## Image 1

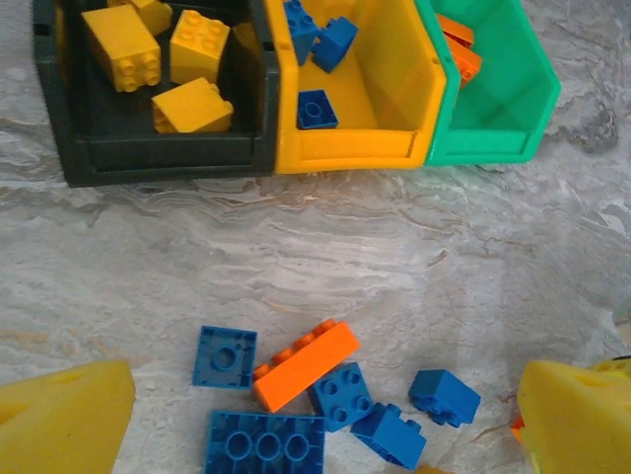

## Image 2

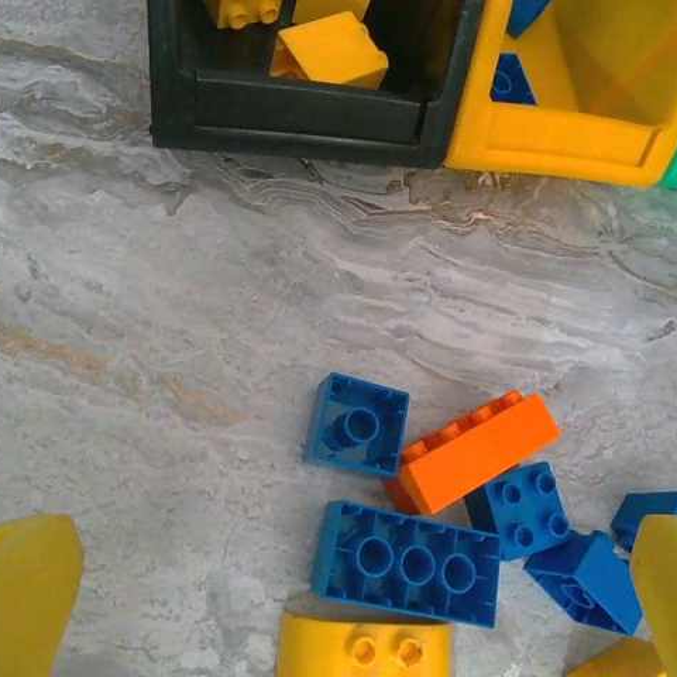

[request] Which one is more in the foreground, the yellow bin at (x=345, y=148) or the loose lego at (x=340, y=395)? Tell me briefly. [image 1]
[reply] The closer one is the loose lego.
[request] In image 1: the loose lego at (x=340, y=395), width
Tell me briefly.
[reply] 34 mm wide.
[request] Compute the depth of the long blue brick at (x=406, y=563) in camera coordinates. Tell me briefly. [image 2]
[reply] The long blue brick at (x=406, y=563) sits about 199 mm away.
